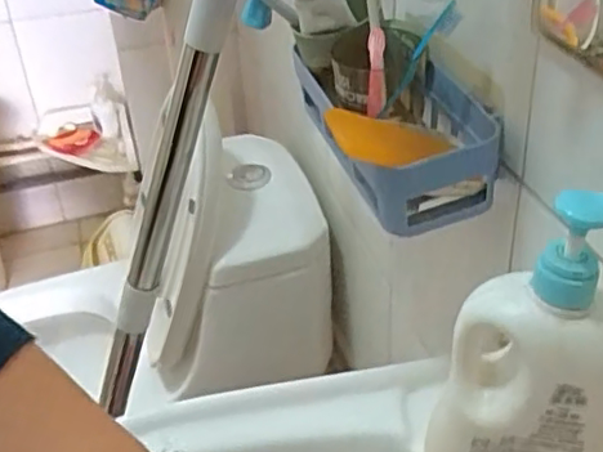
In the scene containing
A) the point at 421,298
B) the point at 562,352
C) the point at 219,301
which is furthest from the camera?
the point at 219,301

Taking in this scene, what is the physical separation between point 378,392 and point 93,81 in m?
1.521

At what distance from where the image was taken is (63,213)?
213.2 centimetres

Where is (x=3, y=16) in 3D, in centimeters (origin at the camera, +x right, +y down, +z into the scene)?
(-73.5, -52.3, 178.4)

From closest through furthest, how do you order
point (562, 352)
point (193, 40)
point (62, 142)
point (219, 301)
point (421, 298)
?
point (562, 352) → point (193, 40) → point (421, 298) → point (219, 301) → point (62, 142)

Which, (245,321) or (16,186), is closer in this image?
(245,321)

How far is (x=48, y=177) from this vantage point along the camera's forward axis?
1994 millimetres

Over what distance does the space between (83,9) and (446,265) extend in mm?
1301

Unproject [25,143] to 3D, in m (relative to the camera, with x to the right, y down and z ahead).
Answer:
(-0.727, -0.225, 1.951)

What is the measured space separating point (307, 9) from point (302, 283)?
540mm

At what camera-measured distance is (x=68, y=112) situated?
1940mm

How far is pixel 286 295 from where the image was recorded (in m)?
1.069

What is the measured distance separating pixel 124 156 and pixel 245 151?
77.4 centimetres

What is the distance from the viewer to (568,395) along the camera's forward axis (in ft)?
1.355

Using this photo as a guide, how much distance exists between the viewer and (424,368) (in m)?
0.624

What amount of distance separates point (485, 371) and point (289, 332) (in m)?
0.629

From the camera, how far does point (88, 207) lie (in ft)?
6.997

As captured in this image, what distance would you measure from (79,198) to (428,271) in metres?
1.457

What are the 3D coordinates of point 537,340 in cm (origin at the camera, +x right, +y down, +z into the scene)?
(13.3, 6.3, 40.8)

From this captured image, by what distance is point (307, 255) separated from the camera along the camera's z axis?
103.6 centimetres

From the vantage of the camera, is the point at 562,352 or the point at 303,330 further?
the point at 303,330

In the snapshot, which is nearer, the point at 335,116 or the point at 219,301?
the point at 335,116

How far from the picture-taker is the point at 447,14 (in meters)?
0.528
